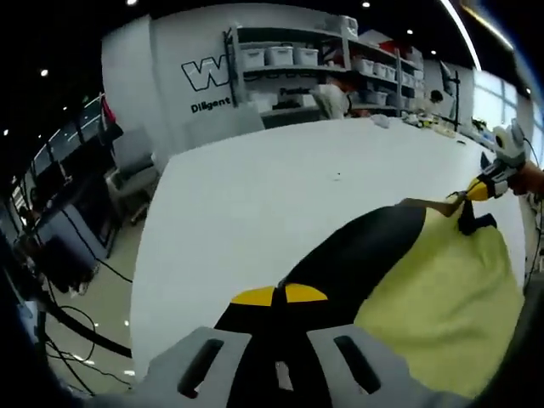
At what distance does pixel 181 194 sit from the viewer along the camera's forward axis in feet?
1.401

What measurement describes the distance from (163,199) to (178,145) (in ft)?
6.664

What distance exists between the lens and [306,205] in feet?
1.098

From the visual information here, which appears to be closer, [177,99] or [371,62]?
[177,99]

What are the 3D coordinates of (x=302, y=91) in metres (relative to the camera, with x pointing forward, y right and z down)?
(2.413, 0.402, -1.756)

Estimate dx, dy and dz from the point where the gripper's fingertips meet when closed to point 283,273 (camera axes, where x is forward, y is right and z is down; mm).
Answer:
(99, 12, 41)

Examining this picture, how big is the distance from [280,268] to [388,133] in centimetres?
88.4

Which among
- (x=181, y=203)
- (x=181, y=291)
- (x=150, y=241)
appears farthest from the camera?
(x=181, y=203)

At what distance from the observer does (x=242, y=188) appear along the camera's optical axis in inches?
16.24

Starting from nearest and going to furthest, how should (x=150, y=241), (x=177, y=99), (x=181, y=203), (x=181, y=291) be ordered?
1. (x=181, y=291)
2. (x=150, y=241)
3. (x=181, y=203)
4. (x=177, y=99)

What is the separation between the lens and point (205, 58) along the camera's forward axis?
5.344 ft

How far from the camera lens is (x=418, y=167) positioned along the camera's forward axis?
423 millimetres

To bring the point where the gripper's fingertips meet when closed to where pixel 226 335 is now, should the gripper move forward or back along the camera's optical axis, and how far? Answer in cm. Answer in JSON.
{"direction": "back", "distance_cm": 6.8}

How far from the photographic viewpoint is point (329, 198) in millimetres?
344

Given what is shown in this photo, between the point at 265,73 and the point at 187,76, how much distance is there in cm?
105.3

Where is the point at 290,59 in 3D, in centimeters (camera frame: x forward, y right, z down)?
(157.7, 15.8, -165.9)

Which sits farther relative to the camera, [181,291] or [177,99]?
[177,99]

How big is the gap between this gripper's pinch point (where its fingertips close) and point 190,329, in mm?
148

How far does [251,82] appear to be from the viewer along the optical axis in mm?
2051

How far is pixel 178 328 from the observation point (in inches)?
6.27

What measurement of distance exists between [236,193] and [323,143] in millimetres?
397

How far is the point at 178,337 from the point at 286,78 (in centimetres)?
290.3

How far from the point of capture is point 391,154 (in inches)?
20.06

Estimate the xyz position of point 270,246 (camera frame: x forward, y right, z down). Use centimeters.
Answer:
(26.3, -0.9, 6.4)

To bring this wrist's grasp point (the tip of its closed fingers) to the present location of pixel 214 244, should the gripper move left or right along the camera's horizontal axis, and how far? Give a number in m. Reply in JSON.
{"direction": "left", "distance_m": 0.098}

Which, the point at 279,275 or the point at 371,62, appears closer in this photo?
the point at 279,275

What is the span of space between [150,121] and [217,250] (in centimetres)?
211.1
